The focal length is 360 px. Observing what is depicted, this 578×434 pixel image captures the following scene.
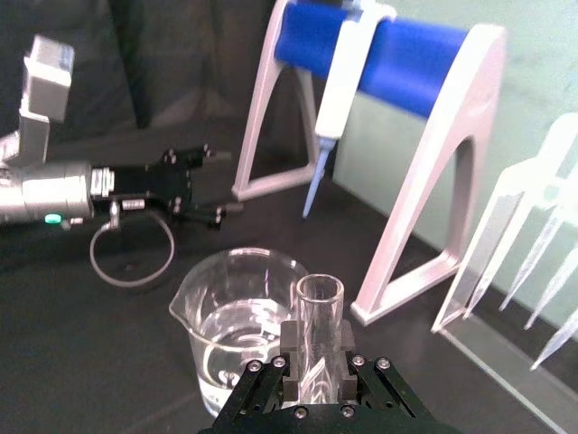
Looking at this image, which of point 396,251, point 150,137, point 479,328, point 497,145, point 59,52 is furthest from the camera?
point 150,137

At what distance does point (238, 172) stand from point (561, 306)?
649mm

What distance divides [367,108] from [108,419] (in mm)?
812

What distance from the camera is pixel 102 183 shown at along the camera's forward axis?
0.357 m

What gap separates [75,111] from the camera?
26.68 inches

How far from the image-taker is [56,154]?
67.0 cm

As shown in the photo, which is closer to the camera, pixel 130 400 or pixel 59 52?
pixel 59 52

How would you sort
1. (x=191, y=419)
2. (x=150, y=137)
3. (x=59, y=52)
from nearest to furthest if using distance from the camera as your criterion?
1. (x=59, y=52)
2. (x=191, y=419)
3. (x=150, y=137)

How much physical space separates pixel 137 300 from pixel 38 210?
132 millimetres

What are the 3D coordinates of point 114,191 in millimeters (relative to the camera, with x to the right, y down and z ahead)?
(-174, -27, 355)

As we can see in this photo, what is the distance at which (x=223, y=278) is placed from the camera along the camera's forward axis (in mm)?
283

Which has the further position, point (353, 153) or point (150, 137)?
point (353, 153)

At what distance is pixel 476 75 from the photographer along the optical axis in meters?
0.259

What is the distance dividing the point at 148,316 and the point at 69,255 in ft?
0.495

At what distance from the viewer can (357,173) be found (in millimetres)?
1004

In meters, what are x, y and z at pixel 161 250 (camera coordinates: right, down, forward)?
(-0.163, 0.042, 0.456)

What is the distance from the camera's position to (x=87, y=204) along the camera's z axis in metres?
0.343

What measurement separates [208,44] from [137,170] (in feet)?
1.594

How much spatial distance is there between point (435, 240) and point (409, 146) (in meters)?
0.237

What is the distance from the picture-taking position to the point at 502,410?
31.0 cm

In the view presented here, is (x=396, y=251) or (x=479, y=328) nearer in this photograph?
(x=396, y=251)

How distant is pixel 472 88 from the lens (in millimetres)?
265

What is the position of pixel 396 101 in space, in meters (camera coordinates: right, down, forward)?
(0.098, -0.105, 0.321)
